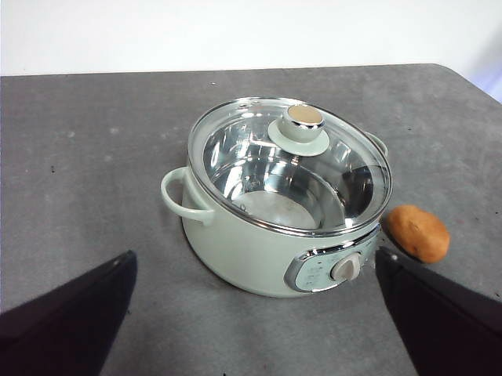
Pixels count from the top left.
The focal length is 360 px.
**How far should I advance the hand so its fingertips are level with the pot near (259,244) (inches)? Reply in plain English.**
7.5 in ahead.

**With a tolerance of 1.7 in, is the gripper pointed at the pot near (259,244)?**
No

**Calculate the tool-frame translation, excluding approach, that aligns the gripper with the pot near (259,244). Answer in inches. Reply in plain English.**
The gripper should go 0.1 in right and 3.9 in down.

